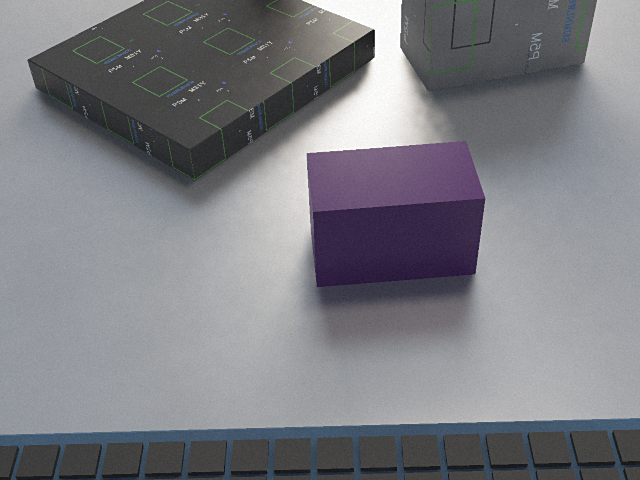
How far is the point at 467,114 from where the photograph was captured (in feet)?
1.945

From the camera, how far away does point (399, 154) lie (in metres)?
0.472

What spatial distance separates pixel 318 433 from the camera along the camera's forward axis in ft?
1.290

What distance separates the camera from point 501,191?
0.533m

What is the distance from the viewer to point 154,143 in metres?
0.558

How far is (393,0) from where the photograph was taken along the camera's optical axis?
2.338 ft

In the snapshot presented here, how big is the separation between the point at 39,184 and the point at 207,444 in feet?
0.807

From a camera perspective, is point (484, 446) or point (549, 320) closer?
point (484, 446)

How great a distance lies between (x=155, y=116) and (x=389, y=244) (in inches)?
7.62

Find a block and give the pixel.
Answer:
(394, 213)

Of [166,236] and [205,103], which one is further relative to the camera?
[205,103]

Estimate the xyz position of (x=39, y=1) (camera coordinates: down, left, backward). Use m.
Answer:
(-0.203, 0.239, -0.732)

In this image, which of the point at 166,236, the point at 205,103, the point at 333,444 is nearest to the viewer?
the point at 333,444

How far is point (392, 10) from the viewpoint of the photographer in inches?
27.59

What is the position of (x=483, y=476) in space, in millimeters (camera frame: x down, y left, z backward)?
(102, -71, -371)

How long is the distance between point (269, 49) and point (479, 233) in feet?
0.778

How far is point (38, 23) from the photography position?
2.312ft

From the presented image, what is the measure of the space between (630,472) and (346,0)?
1.543 ft
